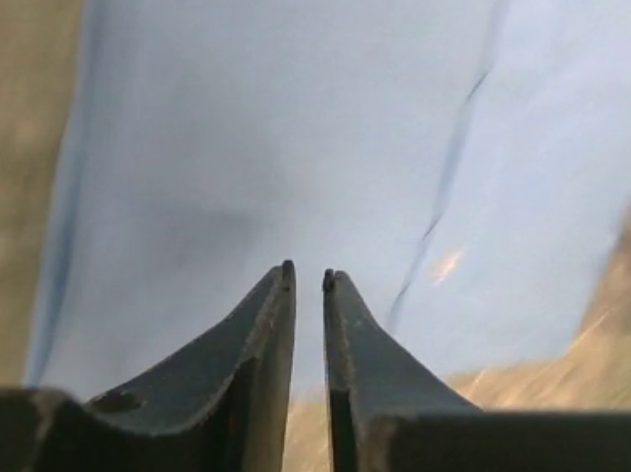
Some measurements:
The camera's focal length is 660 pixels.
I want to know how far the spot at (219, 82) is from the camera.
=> 19.8cm
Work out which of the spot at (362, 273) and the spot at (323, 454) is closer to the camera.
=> The spot at (362, 273)
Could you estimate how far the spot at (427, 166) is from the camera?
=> 26.1cm
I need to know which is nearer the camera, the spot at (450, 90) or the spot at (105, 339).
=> The spot at (105, 339)
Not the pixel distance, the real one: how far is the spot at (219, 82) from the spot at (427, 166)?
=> 9.9cm
